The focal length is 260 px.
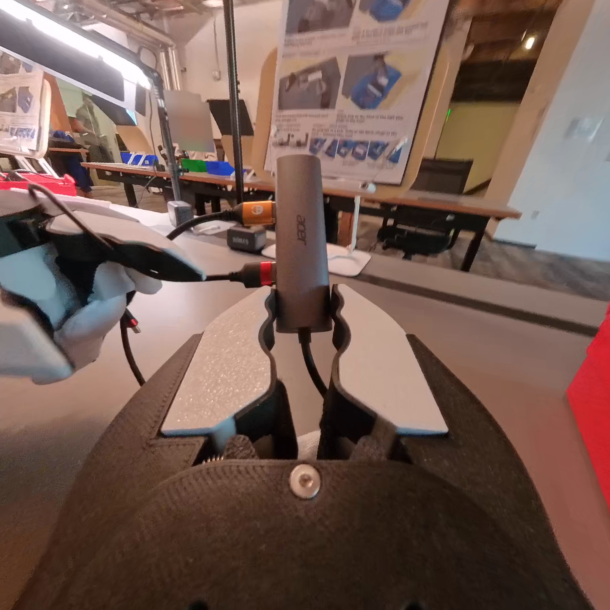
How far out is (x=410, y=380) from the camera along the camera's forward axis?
76mm

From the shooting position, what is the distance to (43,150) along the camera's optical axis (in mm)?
812

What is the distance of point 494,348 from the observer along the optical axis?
336mm

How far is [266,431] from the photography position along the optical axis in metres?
0.077

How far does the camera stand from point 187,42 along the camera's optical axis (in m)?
4.444

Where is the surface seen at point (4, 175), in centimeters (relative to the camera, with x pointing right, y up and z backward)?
(-74.3, 32.1, -63.4)

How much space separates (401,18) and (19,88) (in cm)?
119.1

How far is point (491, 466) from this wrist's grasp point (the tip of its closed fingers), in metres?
0.107

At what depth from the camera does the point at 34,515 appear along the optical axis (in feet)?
0.494

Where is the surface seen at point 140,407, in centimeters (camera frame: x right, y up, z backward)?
(-4.3, -2.7, -6.7)

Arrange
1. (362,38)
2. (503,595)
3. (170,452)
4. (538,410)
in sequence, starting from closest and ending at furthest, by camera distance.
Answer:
(503,595), (170,452), (538,410), (362,38)

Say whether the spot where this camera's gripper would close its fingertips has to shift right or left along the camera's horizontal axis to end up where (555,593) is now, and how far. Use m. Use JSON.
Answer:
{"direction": "right", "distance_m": 0.040}

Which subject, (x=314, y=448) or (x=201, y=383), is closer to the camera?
(x=201, y=383)

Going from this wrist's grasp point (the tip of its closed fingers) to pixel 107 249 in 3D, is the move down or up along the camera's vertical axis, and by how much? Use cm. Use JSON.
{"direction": "up", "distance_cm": 2.1}

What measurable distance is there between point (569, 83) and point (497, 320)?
4586mm

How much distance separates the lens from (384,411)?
0.067m

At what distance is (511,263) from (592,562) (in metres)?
3.782

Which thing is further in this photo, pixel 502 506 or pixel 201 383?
pixel 201 383

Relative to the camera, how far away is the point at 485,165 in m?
4.732

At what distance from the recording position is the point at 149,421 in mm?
64

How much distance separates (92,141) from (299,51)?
21.260 ft

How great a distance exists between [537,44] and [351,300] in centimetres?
744.4

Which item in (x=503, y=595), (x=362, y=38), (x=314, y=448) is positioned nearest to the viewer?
(x=503, y=595)

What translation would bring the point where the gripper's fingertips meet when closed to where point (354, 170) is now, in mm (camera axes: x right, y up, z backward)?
(89, 234, -317)

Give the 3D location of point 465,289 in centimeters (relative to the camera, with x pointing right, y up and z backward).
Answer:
(31.3, 3.1, -49.8)

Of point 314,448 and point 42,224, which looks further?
point 314,448

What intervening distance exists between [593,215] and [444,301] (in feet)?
15.429
